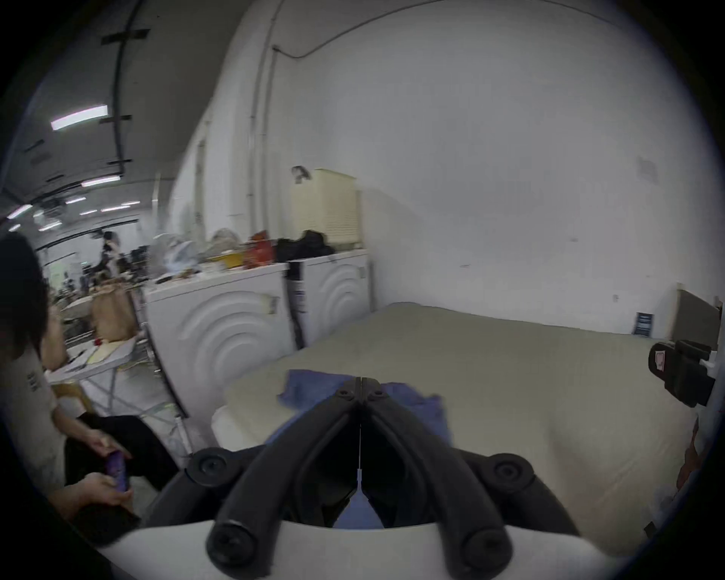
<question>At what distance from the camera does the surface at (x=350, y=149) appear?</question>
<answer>It's roughly 136.4 centimeters from the lens.</answer>
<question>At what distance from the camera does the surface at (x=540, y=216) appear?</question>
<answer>It's roughly 82.3 centimeters from the lens.</answer>
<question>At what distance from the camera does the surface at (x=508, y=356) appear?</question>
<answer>It's roughly 64.5 centimeters from the lens.</answer>
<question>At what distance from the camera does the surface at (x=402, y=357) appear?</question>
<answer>It's roughly 72.1 centimeters from the lens.</answer>
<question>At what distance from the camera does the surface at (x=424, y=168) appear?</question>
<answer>It's roughly 112.5 centimeters from the lens.</answer>
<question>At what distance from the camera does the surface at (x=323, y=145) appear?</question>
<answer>It's roughly 147.6 centimeters from the lens.</answer>
